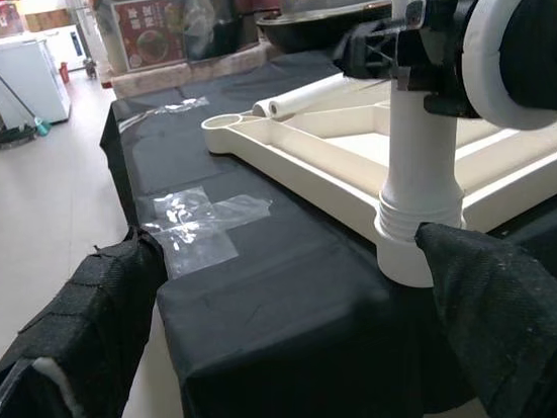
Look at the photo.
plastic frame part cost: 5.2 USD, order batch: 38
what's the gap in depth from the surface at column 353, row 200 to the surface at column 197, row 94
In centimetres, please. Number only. 53
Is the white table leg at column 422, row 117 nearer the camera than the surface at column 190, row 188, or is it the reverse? white table leg at column 422, row 117
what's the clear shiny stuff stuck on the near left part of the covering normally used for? sticking things together
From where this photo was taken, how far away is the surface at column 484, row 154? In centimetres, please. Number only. 35
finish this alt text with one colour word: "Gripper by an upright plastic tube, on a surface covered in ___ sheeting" black
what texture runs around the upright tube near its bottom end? raised rings
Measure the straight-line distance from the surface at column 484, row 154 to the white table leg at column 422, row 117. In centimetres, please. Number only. 15
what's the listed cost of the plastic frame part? 5.2 USD
